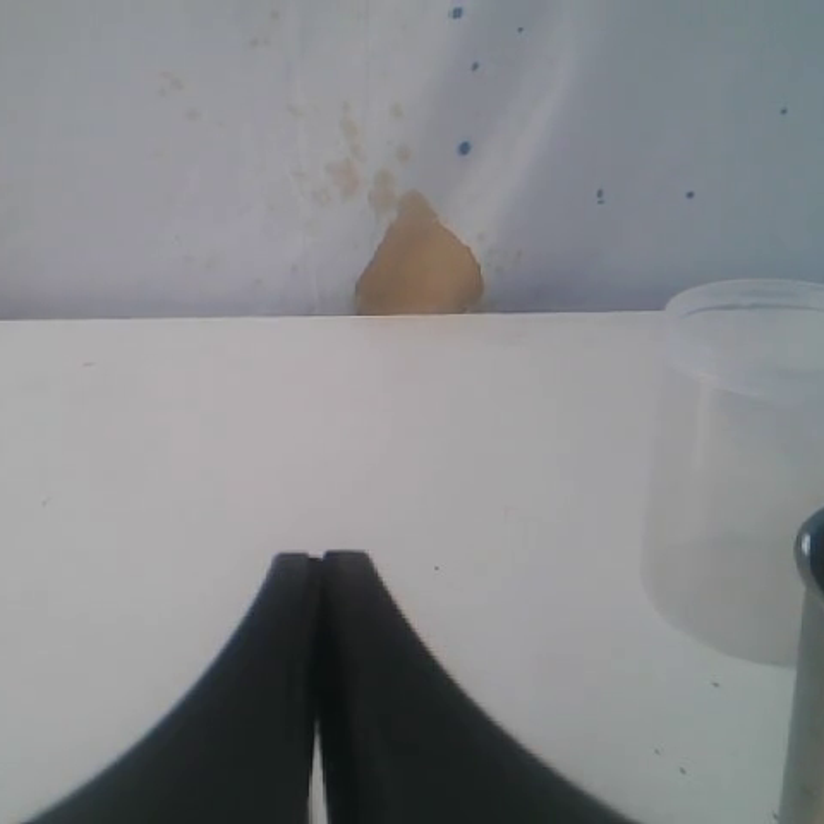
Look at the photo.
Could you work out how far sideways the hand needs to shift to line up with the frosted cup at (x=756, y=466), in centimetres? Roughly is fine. Approximately 17 centimetres right.
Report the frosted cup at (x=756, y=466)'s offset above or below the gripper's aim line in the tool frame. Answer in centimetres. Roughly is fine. You'd move 8 centimetres down.
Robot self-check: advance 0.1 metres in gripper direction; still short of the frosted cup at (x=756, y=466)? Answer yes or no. yes
